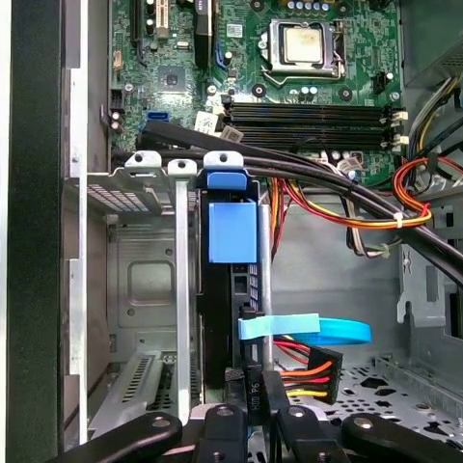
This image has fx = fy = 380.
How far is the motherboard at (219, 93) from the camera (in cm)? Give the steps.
Real span ≈ 24.5 cm
Edges: (110, 93), (400, 93)
Apparent span = 400 − 110 = 290 px
Depth = focal length × real span / apparent span = 380 × 24.5 / 290 = 32.1 cm
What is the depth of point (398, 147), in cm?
32.4
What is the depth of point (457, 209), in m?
0.26
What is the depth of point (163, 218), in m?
0.32
